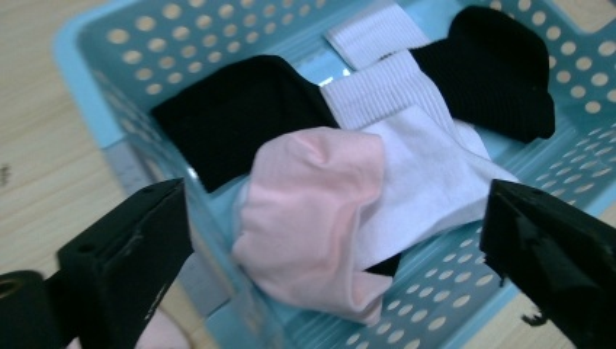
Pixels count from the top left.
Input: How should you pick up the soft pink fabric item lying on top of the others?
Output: Pinch a raised fold and lift gently
Input: Could you work out the distance between the surface at <55, 25> and the surface at <382, 208>? I need it in inches.
Output: 10.7 inches
Input: How far would I have to move to get from the pink sock at pixel <313, 218> to the surface at <469, 133> in a straight line? I need it in inches.
Output: 5.1 inches
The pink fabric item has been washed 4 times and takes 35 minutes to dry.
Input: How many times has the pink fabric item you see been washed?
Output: 4 times
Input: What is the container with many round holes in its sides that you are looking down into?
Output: A plastic basket
Input: Compared with the surface at <571, 265>, is the pink sock at pixel <313, 218> closer to the camera?
Output: no
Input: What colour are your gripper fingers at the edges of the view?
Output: Your gripper fingers are black.
